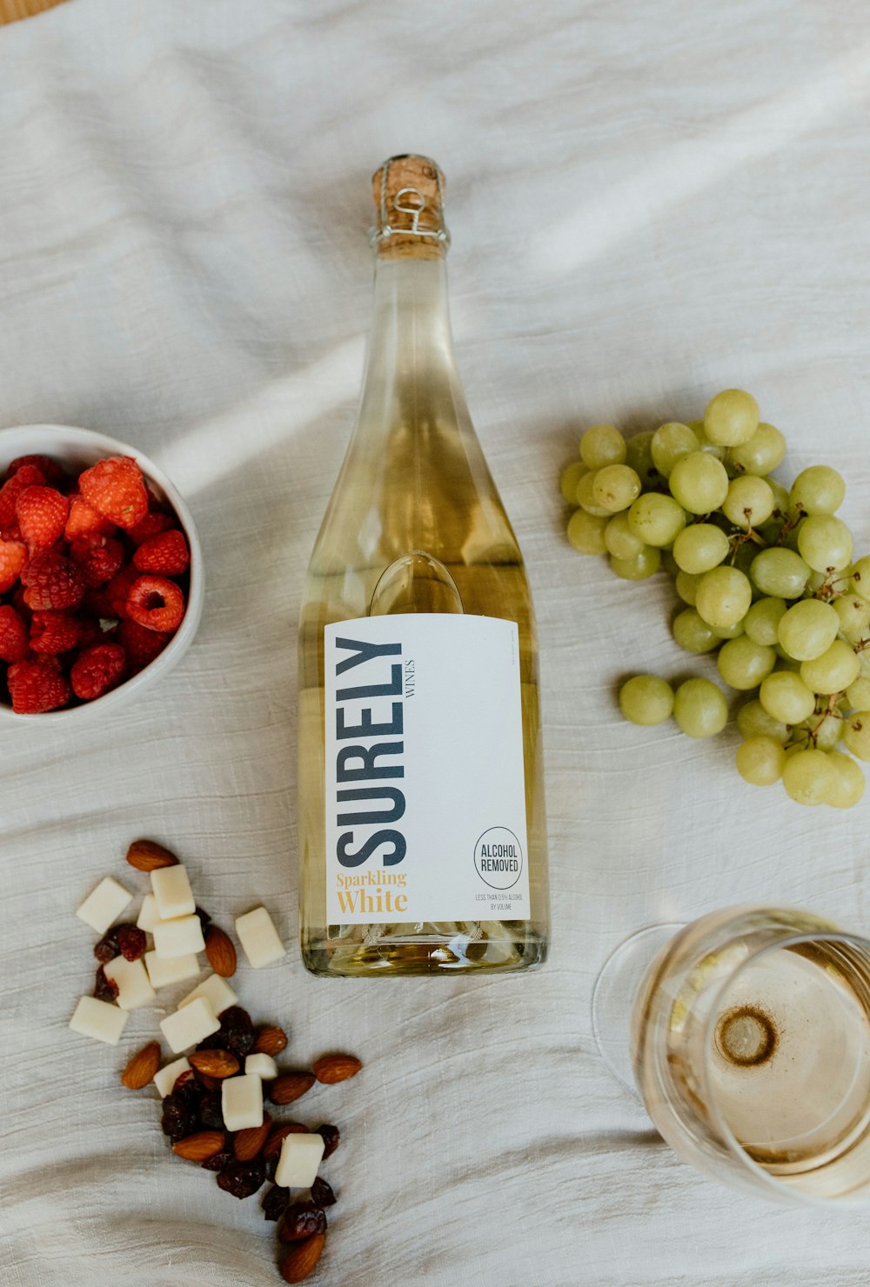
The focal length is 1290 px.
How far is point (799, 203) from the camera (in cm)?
56.9
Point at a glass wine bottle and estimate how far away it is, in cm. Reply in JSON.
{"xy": [415, 658], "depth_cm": 44.9}
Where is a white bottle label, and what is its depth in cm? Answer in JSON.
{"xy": [424, 770], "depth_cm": 44.7}
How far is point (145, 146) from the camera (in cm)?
56.8
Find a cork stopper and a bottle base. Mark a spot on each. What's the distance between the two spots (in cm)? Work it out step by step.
Cork stopper: pixel (410, 209), depth ~ 49.9 cm
Bottle base: pixel (426, 955), depth ~ 46.7 cm
Offset in the image plane ~ 28.2 cm
Depth offset = 49.9 - 46.7 = 3.2 cm
Straight-line distance = sqrt(offset in the image plane**2 + depth offset**2) = sqrt(28.2**2 + 3.2**2) = 28.4 cm
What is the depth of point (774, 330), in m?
0.57
